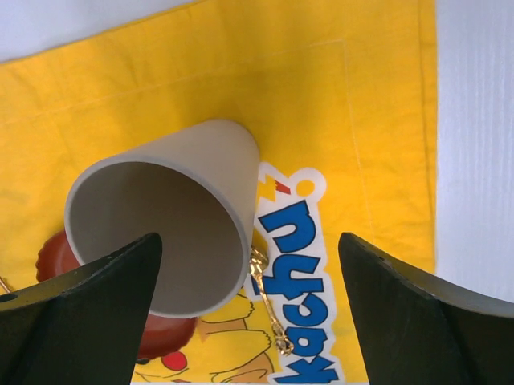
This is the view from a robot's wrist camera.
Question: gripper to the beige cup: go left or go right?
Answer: left

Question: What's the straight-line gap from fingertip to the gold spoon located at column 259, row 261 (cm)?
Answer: 14.0 centimetres

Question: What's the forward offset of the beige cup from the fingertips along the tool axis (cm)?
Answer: 7.0 centimetres

